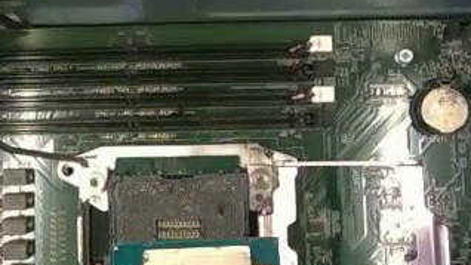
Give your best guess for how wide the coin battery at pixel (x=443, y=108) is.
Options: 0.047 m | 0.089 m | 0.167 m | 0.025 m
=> 0.025 m
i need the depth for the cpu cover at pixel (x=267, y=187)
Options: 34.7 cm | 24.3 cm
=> 24.3 cm
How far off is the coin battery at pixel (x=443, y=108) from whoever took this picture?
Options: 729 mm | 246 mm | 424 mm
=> 246 mm
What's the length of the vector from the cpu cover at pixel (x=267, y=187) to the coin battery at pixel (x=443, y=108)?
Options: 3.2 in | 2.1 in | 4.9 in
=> 3.2 in
